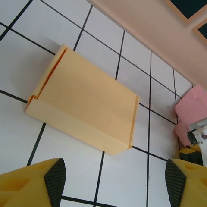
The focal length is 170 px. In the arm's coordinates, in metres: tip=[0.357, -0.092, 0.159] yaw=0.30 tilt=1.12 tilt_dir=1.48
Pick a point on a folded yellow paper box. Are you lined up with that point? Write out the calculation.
Folded yellow paper box: at (84, 101)
Going straight down, the gripper lands at: (36, 184)
Offset right in the picture ≈ 0.028 m
Offset up in the picture ≈ 0.102 m
Picture right, in the arm's axes = (cos(yaw), sin(yaw)) = (cos(0.30), sin(0.30)) = (0.955, 0.296)
Picture up, in the arm's axes = (-sin(yaw), cos(yaw)) = (-0.296, 0.955)
Move = offset right × picture right + offset up × picture up = 0.028 × (0.955, 0.296) + 0.102 × (-0.296, 0.955) = (-0.003, 0.106) m
New position = tip + move = (0.357, -0.092) + (-0.003, 0.106) = (0.354, 0.014) m
Length of the move = √((-0.003)² + 0.106²) = 0.106 m
Lined up (within 0.02 m)? 0.106 ≥ 0.02, so no
